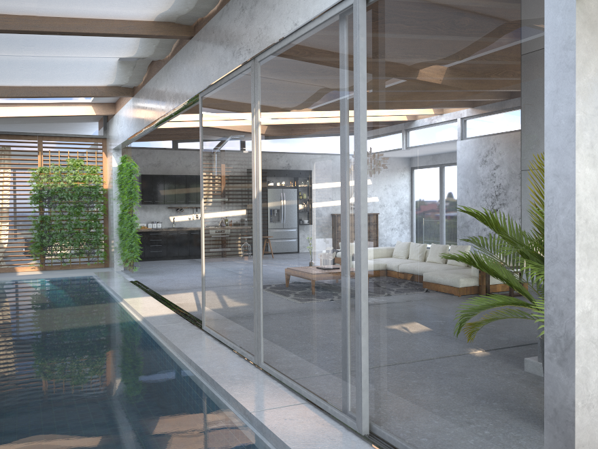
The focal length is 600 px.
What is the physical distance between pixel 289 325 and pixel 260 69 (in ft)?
7.20

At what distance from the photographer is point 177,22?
705 centimetres

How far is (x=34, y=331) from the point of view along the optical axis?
24.3 ft

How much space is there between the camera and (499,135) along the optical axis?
272 centimetres

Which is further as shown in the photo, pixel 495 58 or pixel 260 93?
pixel 260 93

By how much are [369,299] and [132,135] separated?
27.6 feet

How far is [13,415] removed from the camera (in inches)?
174

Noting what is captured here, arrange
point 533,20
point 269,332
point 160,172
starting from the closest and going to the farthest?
point 533,20 < point 269,332 < point 160,172

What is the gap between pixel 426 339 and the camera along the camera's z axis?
3.26m

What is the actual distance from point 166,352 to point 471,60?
453 cm

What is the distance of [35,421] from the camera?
14.1 feet

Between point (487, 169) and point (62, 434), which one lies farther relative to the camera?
point (62, 434)

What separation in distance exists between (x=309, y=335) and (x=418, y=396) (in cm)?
124

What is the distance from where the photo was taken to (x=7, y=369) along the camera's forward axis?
5.67m

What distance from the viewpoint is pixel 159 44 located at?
7973 mm

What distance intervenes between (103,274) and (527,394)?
11.7 m

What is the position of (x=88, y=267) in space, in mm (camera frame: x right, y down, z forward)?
(-4985, 1013, 14409)

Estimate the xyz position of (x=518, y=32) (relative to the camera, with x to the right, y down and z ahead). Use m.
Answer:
(0.96, -0.84, 2.60)

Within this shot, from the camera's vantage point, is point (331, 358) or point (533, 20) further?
point (331, 358)

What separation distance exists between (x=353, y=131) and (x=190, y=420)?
229cm

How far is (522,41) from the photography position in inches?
101

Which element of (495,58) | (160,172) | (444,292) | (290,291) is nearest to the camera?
(495,58)

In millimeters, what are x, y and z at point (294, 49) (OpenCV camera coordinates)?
(-35, -1322, 4554)
